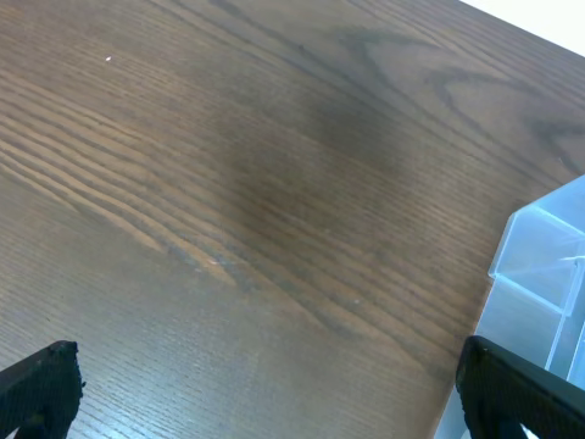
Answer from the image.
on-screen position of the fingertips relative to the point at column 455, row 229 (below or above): below
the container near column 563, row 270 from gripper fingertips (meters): 0.350
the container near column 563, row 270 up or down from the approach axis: down
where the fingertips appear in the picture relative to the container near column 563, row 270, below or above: below
